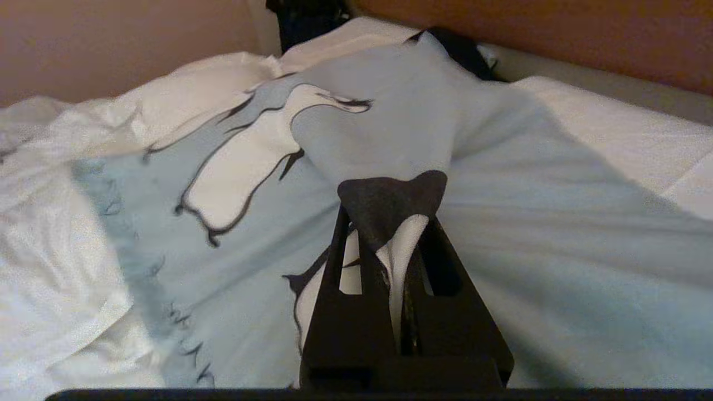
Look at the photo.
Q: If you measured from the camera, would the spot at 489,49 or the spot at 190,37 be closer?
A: spot at 489,49
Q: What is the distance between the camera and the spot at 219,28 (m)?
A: 1.78
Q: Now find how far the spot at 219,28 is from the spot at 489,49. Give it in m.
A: 1.44
